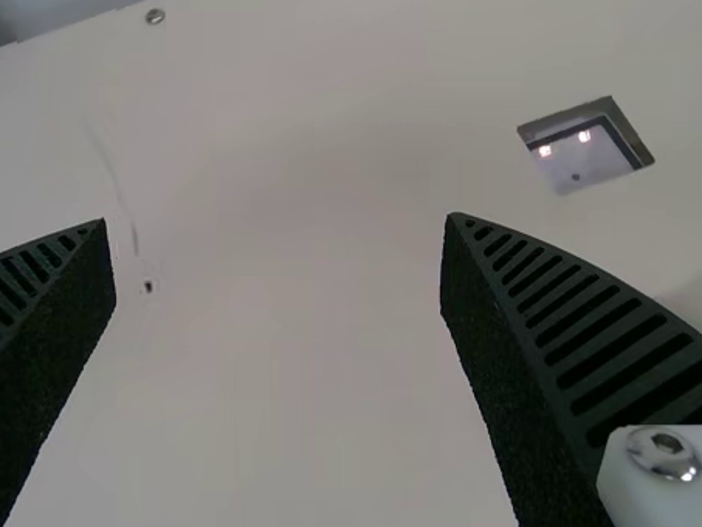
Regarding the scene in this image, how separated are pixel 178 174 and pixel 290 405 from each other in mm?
151

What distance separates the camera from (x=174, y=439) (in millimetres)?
298

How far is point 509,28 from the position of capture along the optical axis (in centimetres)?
38.0

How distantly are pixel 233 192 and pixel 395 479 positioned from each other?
176 mm

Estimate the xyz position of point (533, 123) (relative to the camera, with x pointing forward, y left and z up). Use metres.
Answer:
(0.354, -0.106, 0.082)

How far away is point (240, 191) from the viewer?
34.6 centimetres

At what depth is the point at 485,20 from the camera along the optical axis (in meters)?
0.384

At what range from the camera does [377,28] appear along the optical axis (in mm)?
385

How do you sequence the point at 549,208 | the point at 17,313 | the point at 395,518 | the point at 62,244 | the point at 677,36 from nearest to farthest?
the point at 17,313, the point at 62,244, the point at 395,518, the point at 549,208, the point at 677,36

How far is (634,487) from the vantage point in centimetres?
6.7

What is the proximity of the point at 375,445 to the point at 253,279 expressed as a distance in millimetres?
106

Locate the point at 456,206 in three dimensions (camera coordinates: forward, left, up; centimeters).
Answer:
(33.7, -5.8, 3.2)

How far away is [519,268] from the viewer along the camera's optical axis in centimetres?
11.1

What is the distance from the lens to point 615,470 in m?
0.070

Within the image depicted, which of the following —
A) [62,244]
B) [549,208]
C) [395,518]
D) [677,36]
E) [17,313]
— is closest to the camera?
[17,313]

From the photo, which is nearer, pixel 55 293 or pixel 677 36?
pixel 55 293

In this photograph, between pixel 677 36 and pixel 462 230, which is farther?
pixel 677 36

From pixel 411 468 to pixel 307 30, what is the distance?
273mm

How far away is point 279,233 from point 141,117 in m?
0.123

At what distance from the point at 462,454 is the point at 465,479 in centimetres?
1.1

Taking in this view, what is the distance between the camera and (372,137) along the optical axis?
0.355 metres

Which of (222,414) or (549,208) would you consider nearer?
(222,414)

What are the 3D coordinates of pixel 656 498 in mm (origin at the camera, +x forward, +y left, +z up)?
(66, -31, -24)
